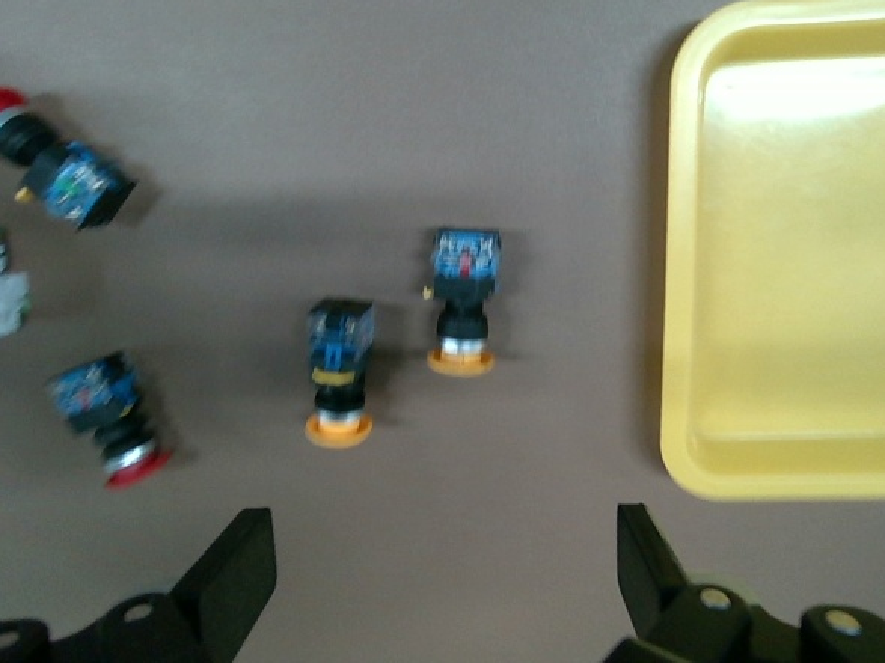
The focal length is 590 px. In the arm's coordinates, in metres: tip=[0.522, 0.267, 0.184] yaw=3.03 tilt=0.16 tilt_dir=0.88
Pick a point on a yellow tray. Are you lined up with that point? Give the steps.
Yellow tray: pixel (814, 267)
Spot straight below the gripper: (487, 338)
Gap right in the image: about 0.183 m
Gap up in the image: about 0.036 m
Image right, in the arm's axes = (cos(yaw), sin(yaw)) = (cos(3.03), sin(3.03)) = (-0.994, 0.111)
Image up, in the arm's axes = (-sin(yaw), cos(yaw)) = (-0.111, -0.994)
Move = gap right * image right + gap up * image up = 0.183 * (-0.994, 0.111) + 0.036 * (-0.111, -0.994) = (-0.186, -0.015) m
Goal = tip + move = (0.522, 0.267) + (-0.186, -0.015) = (0.336, 0.252) m
Distance to move = sqrt((-0.186)^2 + (-0.015)^2) = 0.187 m
Lined up (within 0.02 m)? 0.187 >= 0.02, so no
